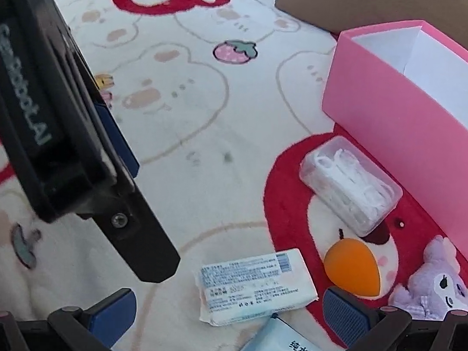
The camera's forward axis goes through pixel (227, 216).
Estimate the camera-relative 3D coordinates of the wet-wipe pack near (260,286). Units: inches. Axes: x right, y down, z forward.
(0.9, 1.8, 8.8)
